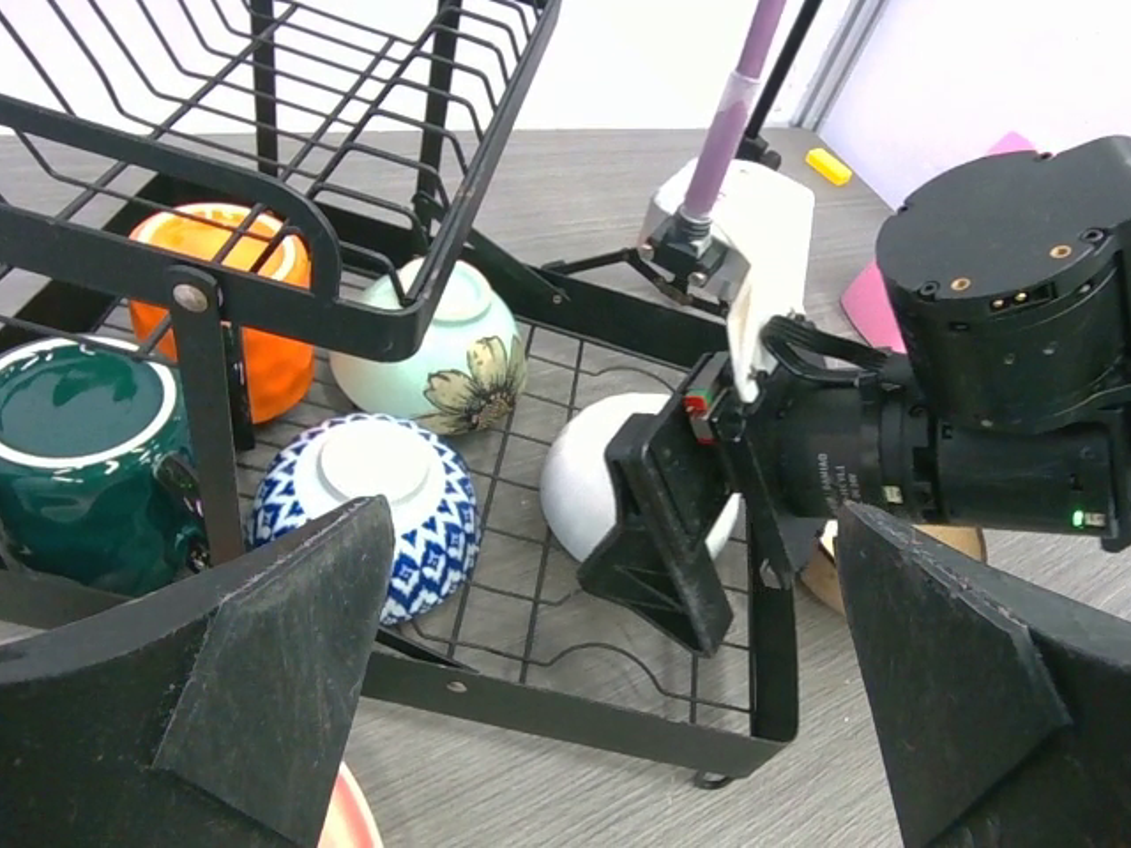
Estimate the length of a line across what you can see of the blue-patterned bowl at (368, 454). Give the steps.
Physical size ≈ 10.6 cm
Edge pixels: (279, 452), (472, 567)
Size in the image = √((472 - 279)² + (567 - 452)²) = 225 px
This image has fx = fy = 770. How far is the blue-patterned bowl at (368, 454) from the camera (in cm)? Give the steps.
Depth = focal length · physical size / size in the image = 770 · 10.6 / 225 = 36.3 cm
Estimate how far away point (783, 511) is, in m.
0.28
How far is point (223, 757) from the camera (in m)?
0.09
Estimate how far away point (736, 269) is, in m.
0.25
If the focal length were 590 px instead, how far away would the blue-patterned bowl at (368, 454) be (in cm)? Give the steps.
Depth = focal length · physical size / size in the image = 590 · 10.6 / 225 = 27.8 cm
